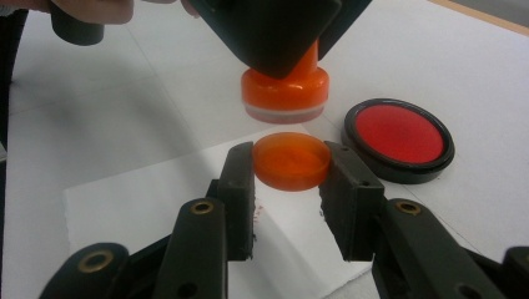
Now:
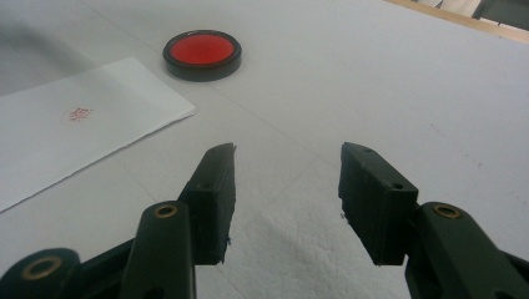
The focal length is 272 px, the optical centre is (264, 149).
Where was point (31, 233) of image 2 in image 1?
out of view
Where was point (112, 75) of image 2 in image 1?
hidden
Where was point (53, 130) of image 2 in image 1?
hidden
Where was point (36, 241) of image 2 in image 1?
out of view
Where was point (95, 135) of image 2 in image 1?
[272, 261]
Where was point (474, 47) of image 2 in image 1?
out of view
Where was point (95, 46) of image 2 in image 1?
hidden
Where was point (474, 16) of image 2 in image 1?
out of view
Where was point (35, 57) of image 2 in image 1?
[186, 105]
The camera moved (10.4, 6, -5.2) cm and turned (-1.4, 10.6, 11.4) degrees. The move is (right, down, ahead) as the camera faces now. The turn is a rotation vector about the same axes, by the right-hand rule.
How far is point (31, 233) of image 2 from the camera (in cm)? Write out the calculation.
In image 1: out of view, so can't triangulate
Depth ≈ 13.5 cm
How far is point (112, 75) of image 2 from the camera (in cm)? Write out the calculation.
In image 1: hidden, so can't triangulate
Depth ≈ 22.9 cm
